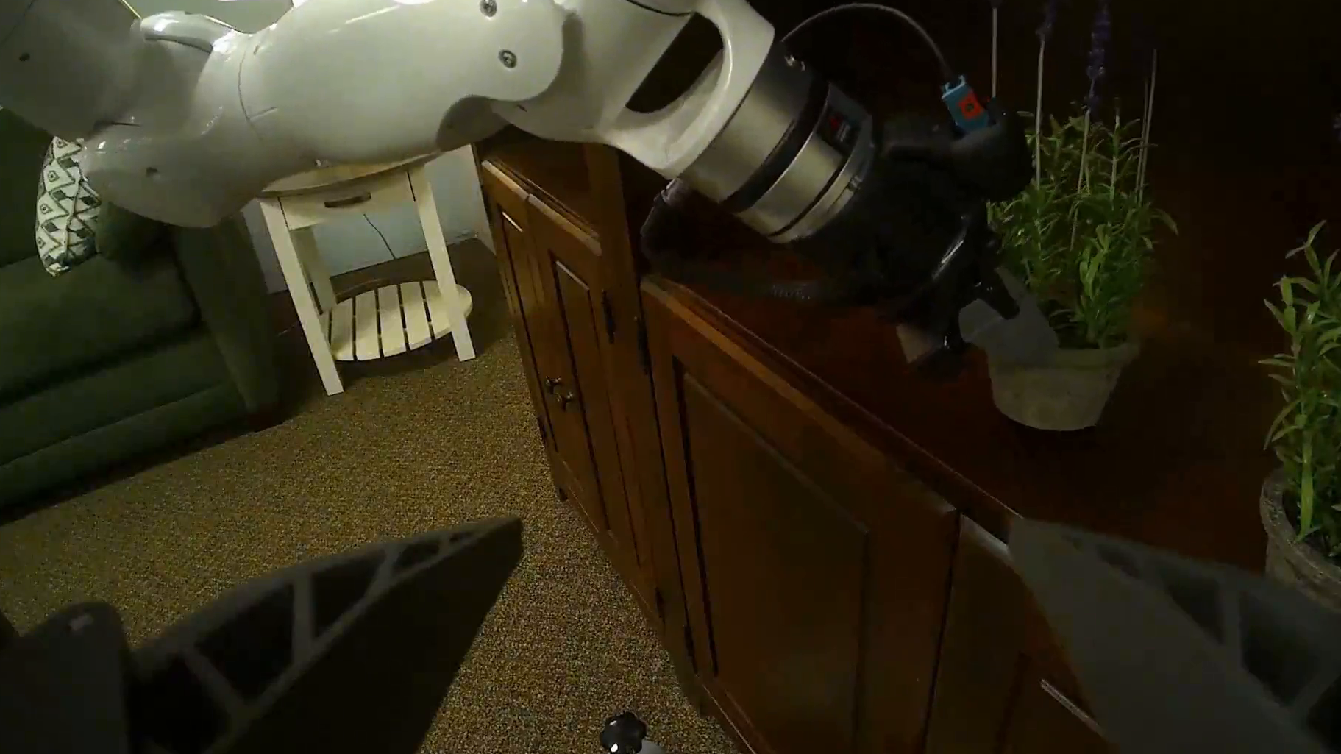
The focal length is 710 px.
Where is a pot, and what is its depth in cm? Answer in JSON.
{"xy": [1062, 390], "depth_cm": 41.0}
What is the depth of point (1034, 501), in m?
0.40
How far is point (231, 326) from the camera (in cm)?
165.5
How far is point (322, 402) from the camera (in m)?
1.91
